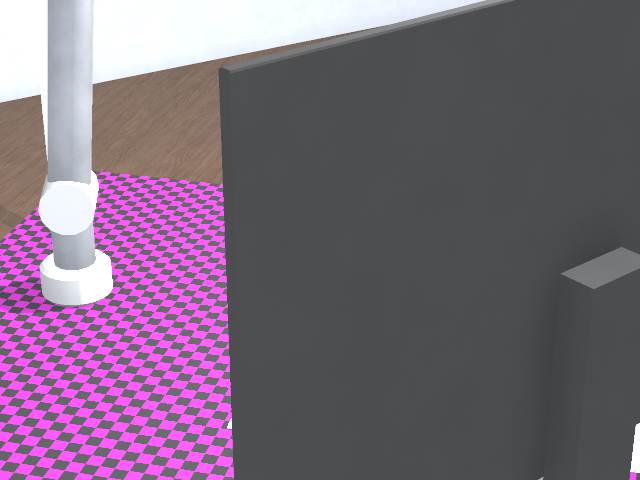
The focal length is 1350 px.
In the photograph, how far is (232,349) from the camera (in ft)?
2.114

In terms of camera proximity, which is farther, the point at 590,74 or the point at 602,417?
the point at 602,417

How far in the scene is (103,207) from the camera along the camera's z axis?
154.7 cm

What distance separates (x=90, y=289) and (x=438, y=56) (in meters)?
0.738

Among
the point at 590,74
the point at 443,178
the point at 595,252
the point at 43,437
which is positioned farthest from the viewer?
the point at 43,437

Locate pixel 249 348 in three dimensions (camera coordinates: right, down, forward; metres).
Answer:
(-0.034, 0.052, 0.644)

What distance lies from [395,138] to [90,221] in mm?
689

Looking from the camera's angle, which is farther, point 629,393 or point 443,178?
point 629,393

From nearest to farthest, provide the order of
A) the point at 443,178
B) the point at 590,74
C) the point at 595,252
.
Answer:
the point at 443,178
the point at 590,74
the point at 595,252

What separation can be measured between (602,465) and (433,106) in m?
0.291

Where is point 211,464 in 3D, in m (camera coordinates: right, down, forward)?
(-0.088, 0.181, 1.094)

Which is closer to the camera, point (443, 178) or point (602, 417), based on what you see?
point (443, 178)

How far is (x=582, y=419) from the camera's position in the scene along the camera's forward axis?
2.643 feet

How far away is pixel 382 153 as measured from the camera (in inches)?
25.89

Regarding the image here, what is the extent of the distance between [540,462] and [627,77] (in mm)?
245

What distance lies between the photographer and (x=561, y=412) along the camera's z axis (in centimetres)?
81.6

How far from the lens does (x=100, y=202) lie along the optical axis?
1560mm

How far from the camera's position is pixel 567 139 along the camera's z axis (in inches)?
29.45

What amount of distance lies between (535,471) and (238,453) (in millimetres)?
248

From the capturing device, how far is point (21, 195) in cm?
312.5

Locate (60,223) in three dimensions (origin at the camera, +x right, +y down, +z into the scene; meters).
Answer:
(-0.248, -0.016, 1.297)

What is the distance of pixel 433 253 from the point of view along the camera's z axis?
2.321ft

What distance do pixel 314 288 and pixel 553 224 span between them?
175 millimetres
